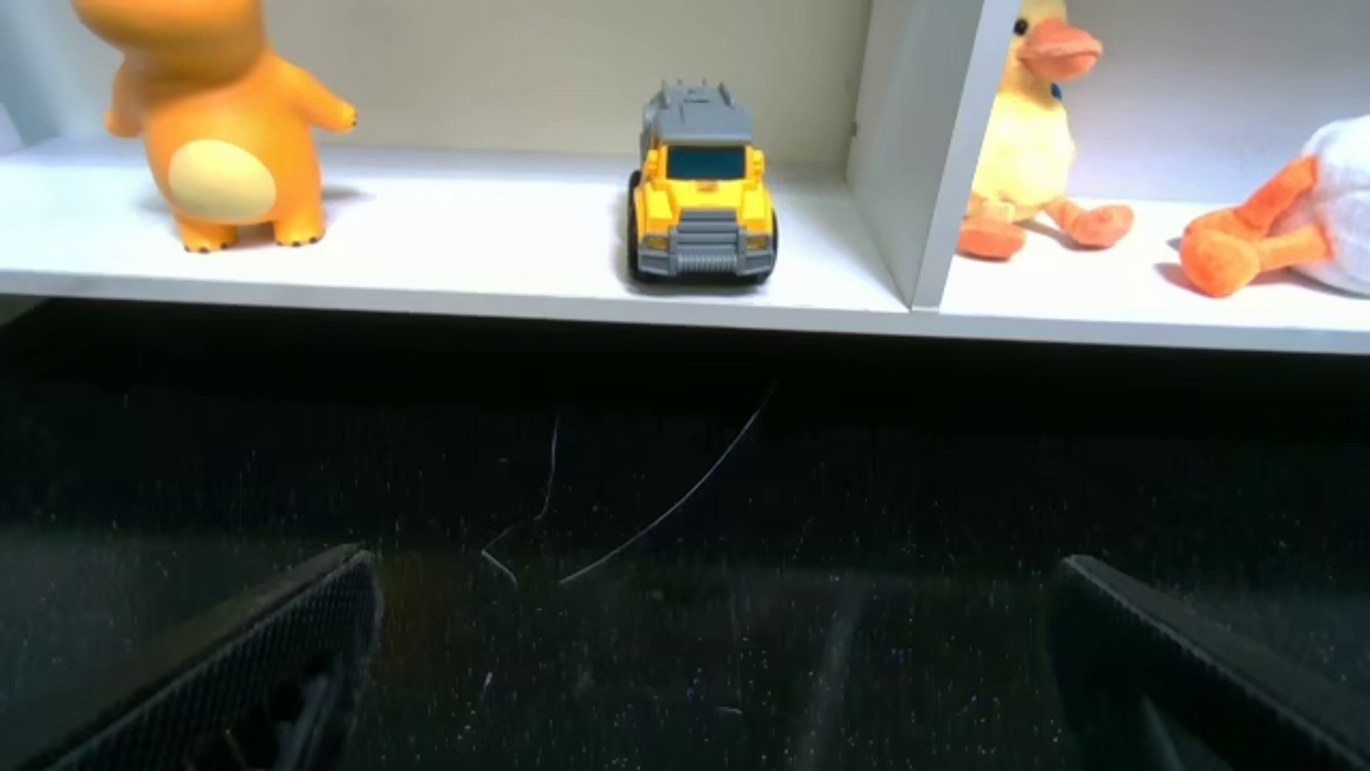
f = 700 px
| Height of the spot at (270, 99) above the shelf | 0.066 m. |
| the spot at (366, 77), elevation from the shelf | 0.043 m. |
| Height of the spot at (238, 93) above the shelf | 0.070 m. |
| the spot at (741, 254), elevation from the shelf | 0.025 m. |
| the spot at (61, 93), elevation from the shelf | 0.026 m. |
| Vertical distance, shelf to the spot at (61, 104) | 0.020 m. |
